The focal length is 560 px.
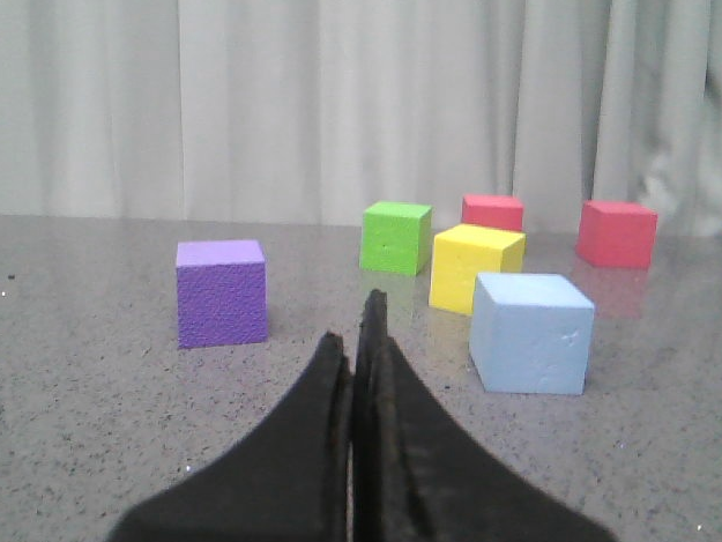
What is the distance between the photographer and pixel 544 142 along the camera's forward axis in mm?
730

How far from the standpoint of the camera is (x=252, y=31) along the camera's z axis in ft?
2.28

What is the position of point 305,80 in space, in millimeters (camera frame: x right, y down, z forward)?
(-71, -243, 715)

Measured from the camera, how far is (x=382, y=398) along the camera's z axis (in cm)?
9.2

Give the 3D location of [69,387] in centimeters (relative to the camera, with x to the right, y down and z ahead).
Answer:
(-17.4, 6.9, 34.6)

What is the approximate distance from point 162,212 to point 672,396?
2.073ft

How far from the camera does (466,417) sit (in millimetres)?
330

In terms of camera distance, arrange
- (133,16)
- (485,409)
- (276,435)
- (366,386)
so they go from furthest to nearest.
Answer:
1. (133,16)
2. (485,409)
3. (366,386)
4. (276,435)

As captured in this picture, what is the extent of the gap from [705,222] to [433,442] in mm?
851

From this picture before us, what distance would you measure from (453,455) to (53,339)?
0.40 m

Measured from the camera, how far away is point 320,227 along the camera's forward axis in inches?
29.80

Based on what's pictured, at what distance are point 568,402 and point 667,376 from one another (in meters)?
0.09

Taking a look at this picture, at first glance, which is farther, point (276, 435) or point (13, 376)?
point (13, 376)

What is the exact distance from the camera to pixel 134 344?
1.321ft

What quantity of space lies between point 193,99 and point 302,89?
13.9cm

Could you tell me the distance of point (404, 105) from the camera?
0.72m

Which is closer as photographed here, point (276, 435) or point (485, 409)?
point (276, 435)

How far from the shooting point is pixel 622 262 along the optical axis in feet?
2.04

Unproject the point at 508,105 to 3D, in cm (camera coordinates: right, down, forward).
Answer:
(19.3, -21.6, 73.4)

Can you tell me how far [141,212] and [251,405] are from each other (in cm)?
51.0

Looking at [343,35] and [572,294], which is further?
[343,35]

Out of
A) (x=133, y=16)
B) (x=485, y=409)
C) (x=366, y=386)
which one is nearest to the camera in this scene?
(x=366, y=386)

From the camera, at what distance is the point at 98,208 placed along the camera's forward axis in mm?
760
